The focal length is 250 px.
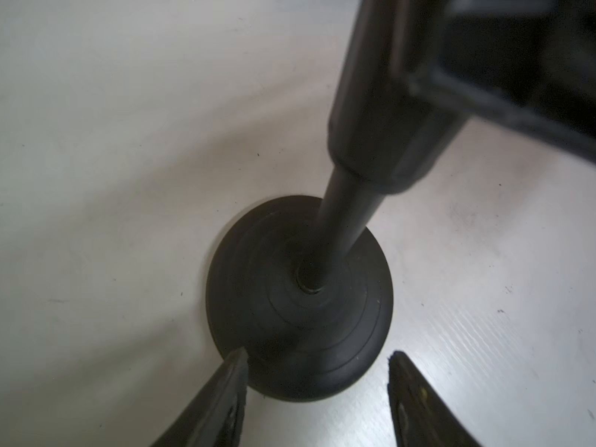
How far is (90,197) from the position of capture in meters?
0.16

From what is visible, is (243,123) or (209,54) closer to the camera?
(243,123)

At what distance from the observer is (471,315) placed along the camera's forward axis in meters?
0.17

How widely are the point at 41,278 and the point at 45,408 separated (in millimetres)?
58

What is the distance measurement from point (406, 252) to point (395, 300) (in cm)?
3.6

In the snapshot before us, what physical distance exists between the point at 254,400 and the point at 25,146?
199 millimetres

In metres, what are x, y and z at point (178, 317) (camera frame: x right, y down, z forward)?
(-0.065, 0.049, 0.144)

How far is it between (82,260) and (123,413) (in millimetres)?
78

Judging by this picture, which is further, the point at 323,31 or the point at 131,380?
the point at 323,31

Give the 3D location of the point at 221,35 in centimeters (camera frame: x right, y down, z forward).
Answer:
(-6.9, -16.4, 23.9)

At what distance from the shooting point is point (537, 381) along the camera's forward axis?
158 mm

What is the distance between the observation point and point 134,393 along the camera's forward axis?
0.13 meters

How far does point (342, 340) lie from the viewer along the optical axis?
140mm

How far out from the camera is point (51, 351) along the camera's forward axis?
13.1 cm

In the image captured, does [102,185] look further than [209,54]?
No

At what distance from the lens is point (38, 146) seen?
0.560ft

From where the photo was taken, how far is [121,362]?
0.436ft

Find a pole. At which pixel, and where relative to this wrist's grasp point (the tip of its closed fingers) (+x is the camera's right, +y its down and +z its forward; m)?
[343,224], offset (0.006, -0.050, -0.015)
